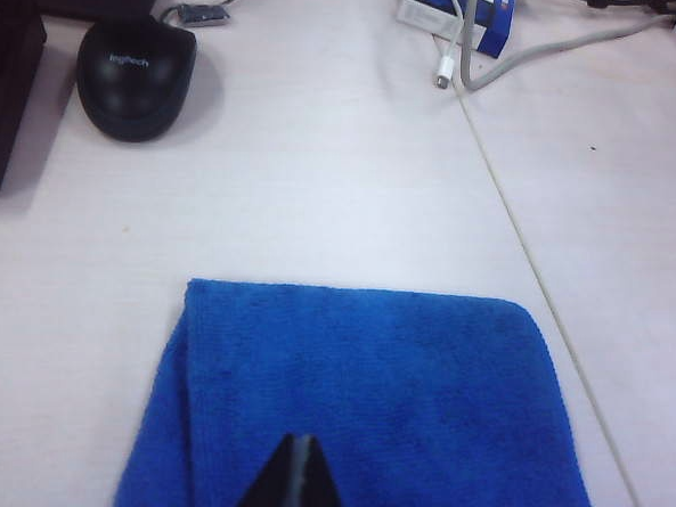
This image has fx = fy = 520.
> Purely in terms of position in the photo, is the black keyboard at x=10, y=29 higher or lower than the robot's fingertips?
Higher.
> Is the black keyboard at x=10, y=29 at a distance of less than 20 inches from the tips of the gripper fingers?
Yes.
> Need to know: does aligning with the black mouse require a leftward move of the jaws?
Yes.
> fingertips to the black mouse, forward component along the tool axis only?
9.1 inches.
